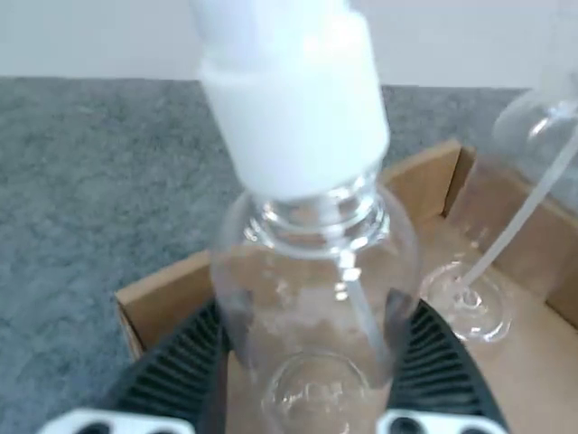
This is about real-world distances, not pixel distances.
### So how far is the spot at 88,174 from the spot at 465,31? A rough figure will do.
24 centimetres

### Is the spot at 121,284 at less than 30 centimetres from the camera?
Yes

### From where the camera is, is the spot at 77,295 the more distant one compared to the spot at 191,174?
No

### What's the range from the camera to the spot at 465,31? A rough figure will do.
26 centimetres

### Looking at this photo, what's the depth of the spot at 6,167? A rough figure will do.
21 centimetres

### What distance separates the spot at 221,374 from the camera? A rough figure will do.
9 centimetres

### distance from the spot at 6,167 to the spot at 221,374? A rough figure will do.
19 centimetres

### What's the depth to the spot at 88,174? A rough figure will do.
21 centimetres

